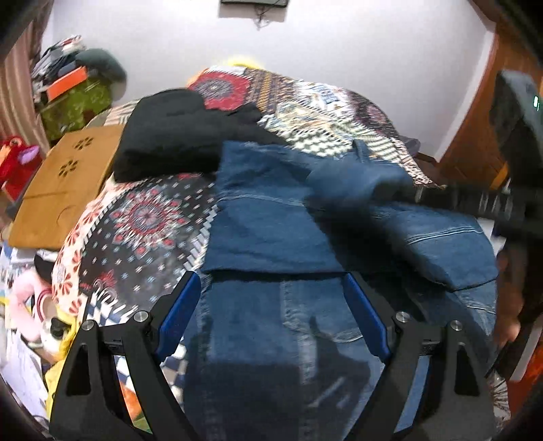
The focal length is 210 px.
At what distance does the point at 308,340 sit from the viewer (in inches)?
5.56

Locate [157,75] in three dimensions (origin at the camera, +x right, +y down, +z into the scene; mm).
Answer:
(-786, -986, 1017)

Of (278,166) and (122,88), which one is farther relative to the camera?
(122,88)

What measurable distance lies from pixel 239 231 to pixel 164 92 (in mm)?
373

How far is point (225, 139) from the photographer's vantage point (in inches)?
10.36

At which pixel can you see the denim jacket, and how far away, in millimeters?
(272, 234), 226 millimeters

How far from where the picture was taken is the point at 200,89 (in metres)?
0.453

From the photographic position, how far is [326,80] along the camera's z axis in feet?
3.928

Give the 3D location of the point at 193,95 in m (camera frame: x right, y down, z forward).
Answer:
(-0.165, -0.263, 0.362)

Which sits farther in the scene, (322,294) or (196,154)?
(196,154)

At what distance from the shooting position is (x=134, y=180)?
270 mm

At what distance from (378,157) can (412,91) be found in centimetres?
149.3

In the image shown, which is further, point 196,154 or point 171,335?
point 196,154

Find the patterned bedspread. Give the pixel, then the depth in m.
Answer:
(143,216), 0.226 m

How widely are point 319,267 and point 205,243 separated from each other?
13.3cm

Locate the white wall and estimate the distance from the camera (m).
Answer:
[339, 51], 1.004 m

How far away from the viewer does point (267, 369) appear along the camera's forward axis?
0.412ft

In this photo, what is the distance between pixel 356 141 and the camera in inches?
13.70

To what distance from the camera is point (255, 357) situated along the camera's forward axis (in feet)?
0.442

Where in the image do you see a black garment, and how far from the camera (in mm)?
(172, 135), 252 mm

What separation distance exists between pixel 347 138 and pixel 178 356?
480mm
